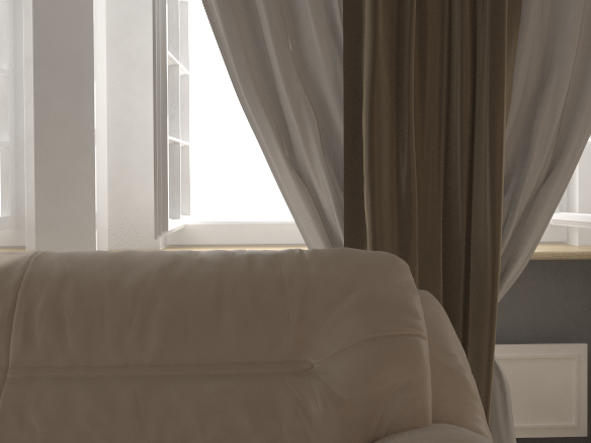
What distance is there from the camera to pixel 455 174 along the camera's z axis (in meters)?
2.63

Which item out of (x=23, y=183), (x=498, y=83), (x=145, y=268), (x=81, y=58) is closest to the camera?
(x=145, y=268)

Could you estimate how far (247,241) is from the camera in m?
3.53

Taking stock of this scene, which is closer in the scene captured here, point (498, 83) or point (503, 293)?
point (498, 83)

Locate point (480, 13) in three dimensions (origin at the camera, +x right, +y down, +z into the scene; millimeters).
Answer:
(543, -612, 2601)

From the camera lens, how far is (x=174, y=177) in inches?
125

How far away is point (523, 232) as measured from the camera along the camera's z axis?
8.85ft

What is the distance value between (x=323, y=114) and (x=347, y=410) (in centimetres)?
113

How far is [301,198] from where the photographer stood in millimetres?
2683

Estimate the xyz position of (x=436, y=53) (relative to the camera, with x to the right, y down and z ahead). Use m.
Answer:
(0.42, -0.50, 2.63)

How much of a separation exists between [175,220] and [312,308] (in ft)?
3.84

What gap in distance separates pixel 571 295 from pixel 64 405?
220cm

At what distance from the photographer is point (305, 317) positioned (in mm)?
1963

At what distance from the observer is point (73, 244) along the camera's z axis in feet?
10.0

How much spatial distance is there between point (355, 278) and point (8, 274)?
0.77m

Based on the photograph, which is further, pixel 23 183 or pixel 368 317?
pixel 23 183

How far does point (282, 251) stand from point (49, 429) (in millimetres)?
654

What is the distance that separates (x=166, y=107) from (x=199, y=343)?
111 cm

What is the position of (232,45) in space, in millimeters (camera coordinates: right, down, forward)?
(-187, -524, 2659)

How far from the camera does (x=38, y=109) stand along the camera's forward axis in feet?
9.94

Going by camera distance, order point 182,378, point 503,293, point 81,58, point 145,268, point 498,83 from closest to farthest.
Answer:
1. point 182,378
2. point 145,268
3. point 498,83
4. point 503,293
5. point 81,58

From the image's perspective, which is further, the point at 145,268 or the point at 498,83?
the point at 498,83

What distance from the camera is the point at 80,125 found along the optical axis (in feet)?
9.95
